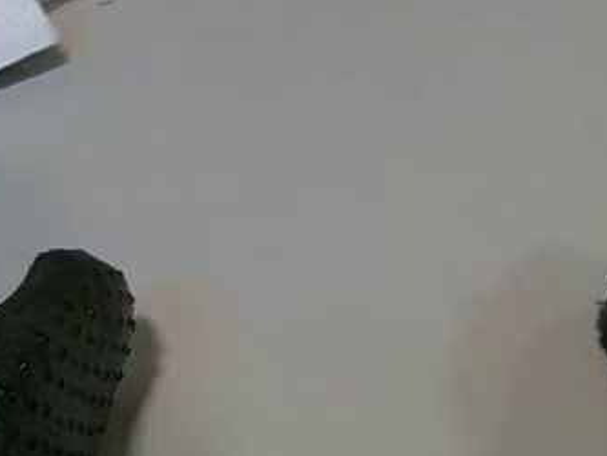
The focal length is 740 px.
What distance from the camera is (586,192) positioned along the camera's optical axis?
0.388 ft

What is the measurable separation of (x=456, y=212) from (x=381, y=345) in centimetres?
2.8

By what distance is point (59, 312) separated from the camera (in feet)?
0.257

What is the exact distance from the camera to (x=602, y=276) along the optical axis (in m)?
0.107

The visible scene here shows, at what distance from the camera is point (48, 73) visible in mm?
156

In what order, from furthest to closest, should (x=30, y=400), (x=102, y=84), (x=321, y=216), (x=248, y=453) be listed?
(x=102, y=84) > (x=321, y=216) > (x=248, y=453) > (x=30, y=400)

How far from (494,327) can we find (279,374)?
3.1 cm

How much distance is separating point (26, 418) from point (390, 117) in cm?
8.7

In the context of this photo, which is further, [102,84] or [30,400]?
[102,84]

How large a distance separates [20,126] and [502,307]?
9.6 centimetres

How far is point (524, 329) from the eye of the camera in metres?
0.102

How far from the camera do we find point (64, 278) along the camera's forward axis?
0.085 meters

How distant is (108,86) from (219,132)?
30mm

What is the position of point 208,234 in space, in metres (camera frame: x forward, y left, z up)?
(0.118, 0.015, -0.001)

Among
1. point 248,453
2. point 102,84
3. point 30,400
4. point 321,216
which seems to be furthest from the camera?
point 102,84

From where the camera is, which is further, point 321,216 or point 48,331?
point 321,216

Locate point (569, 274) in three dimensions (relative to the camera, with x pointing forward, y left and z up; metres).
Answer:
(0.107, -0.039, -0.007)

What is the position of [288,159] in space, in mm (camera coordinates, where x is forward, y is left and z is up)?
(129, 3, 12)

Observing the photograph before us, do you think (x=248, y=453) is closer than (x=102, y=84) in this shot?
Yes

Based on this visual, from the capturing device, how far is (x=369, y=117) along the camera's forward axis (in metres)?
0.136

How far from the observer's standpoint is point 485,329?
0.102 meters

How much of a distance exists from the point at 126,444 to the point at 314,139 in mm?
63

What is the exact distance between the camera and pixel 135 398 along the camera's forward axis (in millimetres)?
100
